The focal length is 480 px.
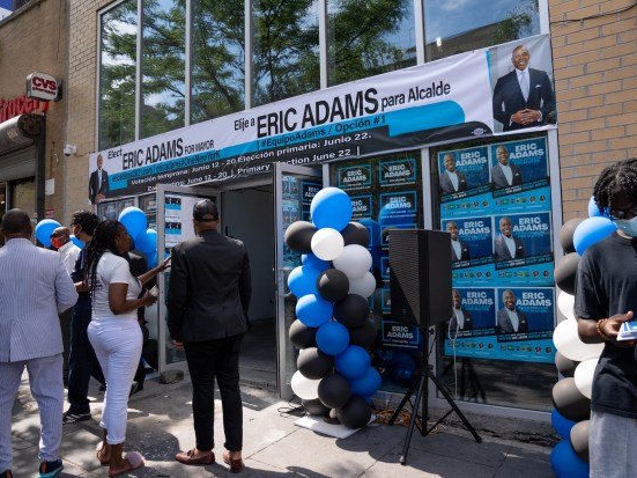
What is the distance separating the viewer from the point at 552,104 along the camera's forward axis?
12.6ft

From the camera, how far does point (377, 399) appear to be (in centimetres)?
458

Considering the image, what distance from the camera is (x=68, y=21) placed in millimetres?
8655

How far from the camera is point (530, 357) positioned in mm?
3942

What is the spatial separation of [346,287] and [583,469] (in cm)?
198

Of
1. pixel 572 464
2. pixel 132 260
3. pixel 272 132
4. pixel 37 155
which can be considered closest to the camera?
pixel 572 464

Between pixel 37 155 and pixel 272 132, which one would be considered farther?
pixel 37 155

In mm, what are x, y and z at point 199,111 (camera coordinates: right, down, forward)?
(-1646, -1757, 6580)

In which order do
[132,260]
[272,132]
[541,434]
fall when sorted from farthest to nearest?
[272,132] → [132,260] → [541,434]

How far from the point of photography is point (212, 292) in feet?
10.6

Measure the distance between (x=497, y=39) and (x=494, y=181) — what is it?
1273mm

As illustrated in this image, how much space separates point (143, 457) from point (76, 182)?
20.0ft

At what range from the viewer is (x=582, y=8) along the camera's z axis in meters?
3.76

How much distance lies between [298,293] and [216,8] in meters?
4.56

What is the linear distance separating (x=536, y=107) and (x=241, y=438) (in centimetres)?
343

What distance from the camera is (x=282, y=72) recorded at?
582cm

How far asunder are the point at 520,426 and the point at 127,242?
134 inches

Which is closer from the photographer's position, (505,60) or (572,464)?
(572,464)

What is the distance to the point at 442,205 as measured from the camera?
441cm

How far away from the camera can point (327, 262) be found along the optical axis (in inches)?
164

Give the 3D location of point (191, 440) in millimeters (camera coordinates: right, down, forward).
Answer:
(-1035, 1636, 3873)

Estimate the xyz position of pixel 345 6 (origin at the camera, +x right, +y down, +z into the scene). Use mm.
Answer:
(298, -2609, 5353)

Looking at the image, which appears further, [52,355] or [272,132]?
[272,132]
